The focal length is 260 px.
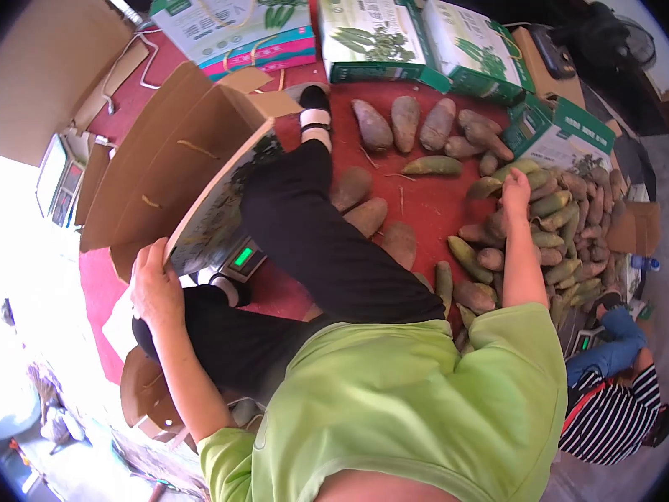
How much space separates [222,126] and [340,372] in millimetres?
484

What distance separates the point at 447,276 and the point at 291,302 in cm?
47.1

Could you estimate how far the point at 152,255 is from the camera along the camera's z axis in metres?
0.266

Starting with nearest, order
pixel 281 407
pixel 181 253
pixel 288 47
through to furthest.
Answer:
pixel 281 407
pixel 181 253
pixel 288 47

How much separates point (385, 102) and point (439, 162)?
0.836 feet

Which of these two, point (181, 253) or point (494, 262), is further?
point (494, 262)

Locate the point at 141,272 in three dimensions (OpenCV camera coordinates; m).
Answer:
(-0.234, 0.026, 0.246)

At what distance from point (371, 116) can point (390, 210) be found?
0.275 metres

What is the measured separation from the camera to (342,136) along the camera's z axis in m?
0.682

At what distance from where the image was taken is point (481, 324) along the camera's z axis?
0.297 meters

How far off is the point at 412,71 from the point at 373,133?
0.239m

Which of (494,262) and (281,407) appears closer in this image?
(281,407)

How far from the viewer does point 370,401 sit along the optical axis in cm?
22.1

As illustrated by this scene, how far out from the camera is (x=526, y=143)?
545 millimetres

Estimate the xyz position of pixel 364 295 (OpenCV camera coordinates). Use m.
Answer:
(0.042, 0.063, 0.359)

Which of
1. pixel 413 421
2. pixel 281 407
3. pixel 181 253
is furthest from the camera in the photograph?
pixel 181 253

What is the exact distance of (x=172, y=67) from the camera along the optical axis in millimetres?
663

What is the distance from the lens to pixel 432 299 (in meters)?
0.390

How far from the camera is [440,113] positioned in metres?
0.616

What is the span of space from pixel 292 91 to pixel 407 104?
12.36 inches

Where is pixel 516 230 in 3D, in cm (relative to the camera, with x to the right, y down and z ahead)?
(31.9, -3.6, 36.6)

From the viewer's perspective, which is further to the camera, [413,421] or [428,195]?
[428,195]

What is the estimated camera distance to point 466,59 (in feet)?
1.628
